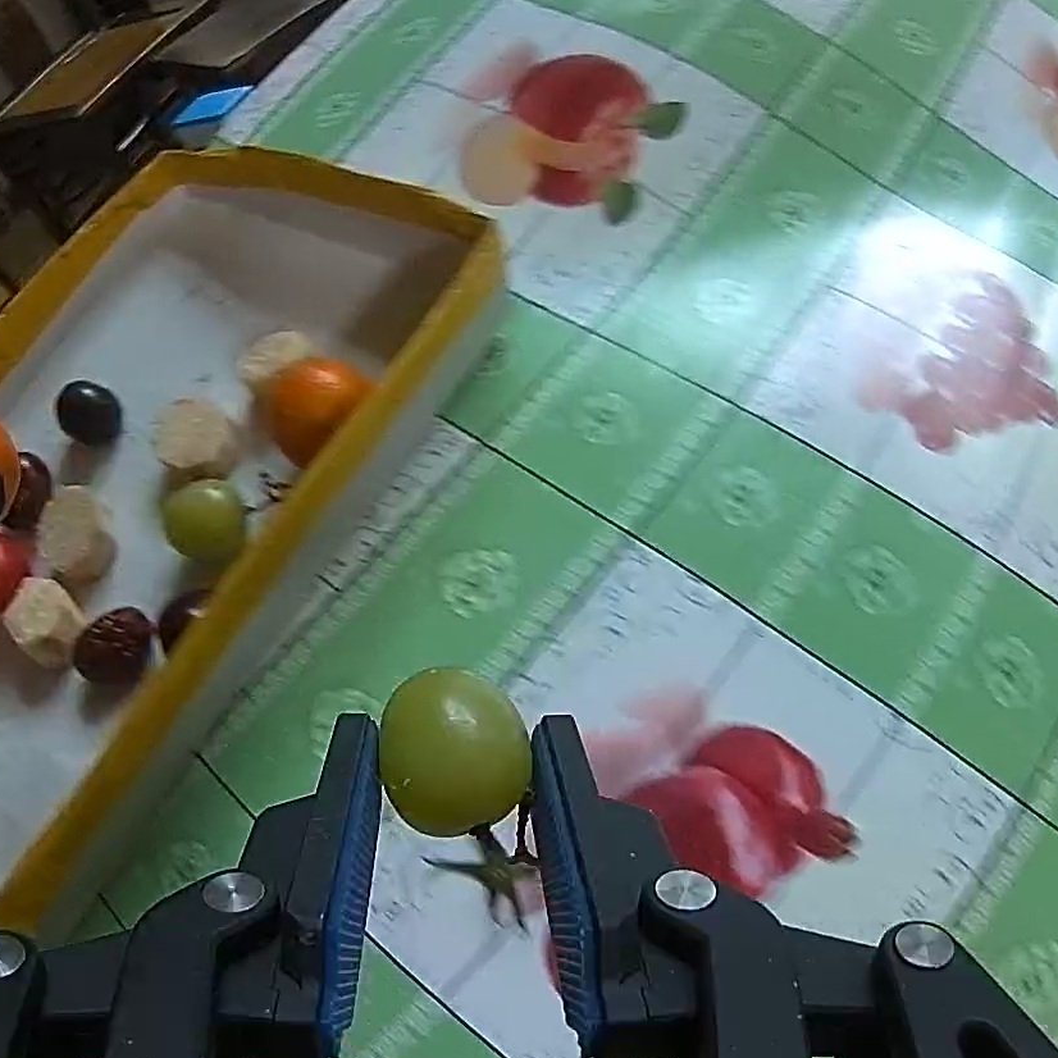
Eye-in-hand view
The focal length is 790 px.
Query: Estimate how far from the lens the green tomato is. Give it in millimetres. Answer in JSON.
Result: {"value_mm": 109}
Query: Estimate how far from the lens the tablecloth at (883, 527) is. Give it in millimetres. Answer in JSON.
Result: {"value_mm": 210}
Query: Jaw opening for the green tomato in millimetres? Answer in JSON.
Result: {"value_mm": 22}
Query: How distant is the tablecloth from the green tomato at (456, 751) in millimetres? Answer in JSON.
Result: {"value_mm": 167}
